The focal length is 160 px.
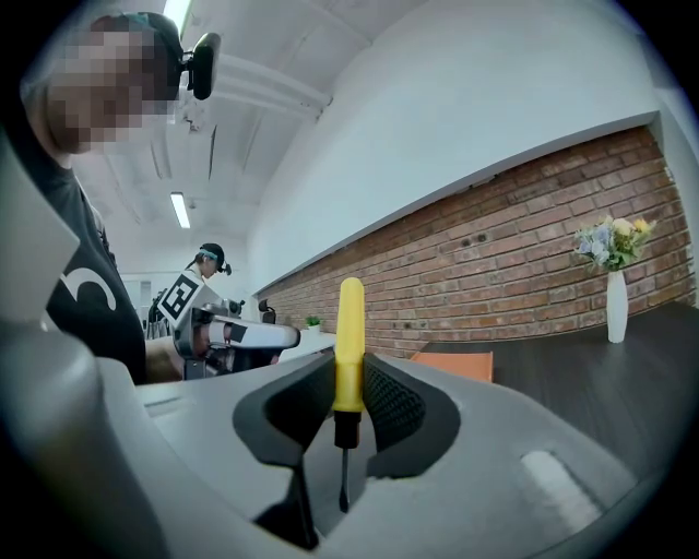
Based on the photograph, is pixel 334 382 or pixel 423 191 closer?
pixel 334 382

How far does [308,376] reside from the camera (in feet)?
0.246

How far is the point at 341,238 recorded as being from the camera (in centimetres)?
103.7

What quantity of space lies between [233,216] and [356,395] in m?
3.960

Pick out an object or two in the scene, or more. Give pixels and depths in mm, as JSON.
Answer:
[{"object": "handle", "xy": [351, 339], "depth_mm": 110}, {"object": "box", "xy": [452, 364], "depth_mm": 387}]

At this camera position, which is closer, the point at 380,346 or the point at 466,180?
the point at 466,180

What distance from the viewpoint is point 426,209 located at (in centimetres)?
74.6

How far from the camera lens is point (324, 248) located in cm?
117.3

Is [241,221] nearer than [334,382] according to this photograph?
No

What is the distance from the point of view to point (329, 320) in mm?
1409

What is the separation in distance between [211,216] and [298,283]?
273.0 centimetres

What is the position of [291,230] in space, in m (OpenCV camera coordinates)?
(-0.616, -0.451, 1.607)

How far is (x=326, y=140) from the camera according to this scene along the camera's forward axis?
1117mm

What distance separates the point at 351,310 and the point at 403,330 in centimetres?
85.8

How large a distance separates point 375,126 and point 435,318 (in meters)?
1.116

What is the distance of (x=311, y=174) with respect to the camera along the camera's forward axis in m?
1.282

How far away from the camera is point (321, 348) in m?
1.013

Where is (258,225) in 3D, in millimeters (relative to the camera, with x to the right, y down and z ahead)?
(-1720, -916, 2759)
